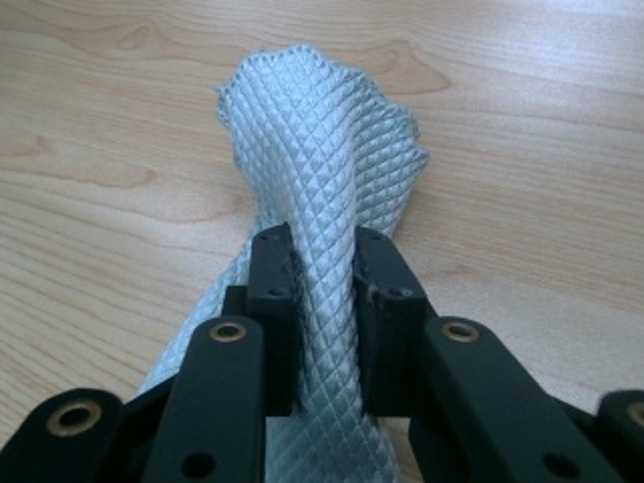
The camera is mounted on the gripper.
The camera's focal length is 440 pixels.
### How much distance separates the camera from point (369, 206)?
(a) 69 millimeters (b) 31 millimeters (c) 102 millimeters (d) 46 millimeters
(c)

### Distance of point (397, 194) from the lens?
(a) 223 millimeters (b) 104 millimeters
(b)

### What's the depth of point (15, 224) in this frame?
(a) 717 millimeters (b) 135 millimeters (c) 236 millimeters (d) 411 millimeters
(b)

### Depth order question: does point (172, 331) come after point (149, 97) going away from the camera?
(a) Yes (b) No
(b)

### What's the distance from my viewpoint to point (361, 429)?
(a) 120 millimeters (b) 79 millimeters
(b)

